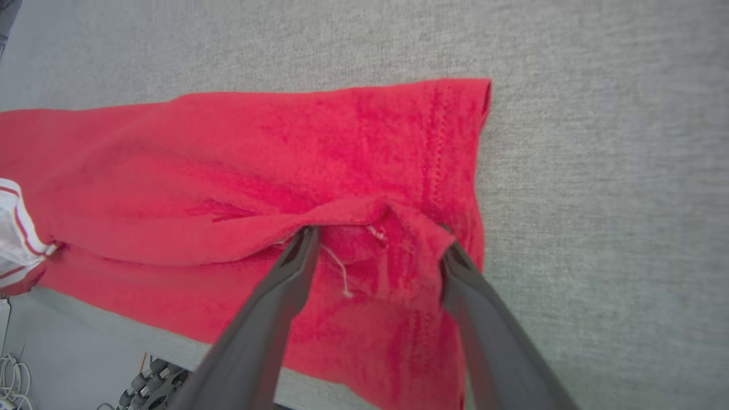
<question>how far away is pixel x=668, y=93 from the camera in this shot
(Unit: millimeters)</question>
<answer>Approx. 82 mm</answer>
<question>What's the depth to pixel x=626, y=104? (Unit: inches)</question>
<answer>Approx. 3.4 in</answer>
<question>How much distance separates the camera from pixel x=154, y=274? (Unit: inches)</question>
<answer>Approx. 6.4 in</answer>
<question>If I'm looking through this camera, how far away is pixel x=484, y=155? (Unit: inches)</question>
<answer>Approx. 4.0 in</answer>
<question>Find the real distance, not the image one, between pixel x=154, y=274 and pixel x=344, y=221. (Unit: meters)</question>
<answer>Approx. 0.137 m</answer>
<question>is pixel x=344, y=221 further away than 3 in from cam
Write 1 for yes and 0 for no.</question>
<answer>1</answer>
